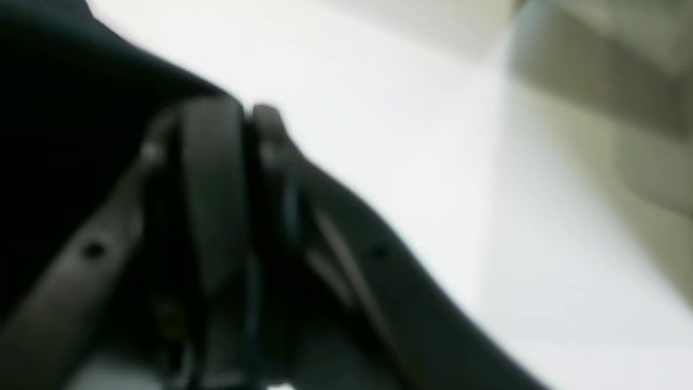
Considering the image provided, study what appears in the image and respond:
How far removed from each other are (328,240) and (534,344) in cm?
35.8

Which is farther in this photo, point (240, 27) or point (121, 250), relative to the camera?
point (240, 27)

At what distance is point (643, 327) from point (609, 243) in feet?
0.21

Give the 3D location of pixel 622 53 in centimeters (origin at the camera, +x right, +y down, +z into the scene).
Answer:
(24.5, -12.8, 65.1)

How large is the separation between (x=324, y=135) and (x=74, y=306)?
0.40 metres

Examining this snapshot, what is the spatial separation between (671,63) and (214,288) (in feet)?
2.17

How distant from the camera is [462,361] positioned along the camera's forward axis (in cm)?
6.8

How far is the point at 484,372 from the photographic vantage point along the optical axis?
0.07 m

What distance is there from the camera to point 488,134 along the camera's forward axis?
52.2cm

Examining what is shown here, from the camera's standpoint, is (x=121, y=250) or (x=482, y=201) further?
(x=482, y=201)

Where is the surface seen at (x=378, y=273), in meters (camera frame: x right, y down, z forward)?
(0.003, 0.009, 0.080)

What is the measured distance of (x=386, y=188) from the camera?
1.492ft

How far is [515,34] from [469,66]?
7.7cm

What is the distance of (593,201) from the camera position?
20.15 inches

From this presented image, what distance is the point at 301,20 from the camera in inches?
21.05

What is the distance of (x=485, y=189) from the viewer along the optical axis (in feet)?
1.59

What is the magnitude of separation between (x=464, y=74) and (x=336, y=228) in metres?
0.49

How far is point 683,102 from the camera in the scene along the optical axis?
0.62m

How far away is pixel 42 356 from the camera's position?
0.207ft

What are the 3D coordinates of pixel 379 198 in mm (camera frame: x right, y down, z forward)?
(19, 2, 448)
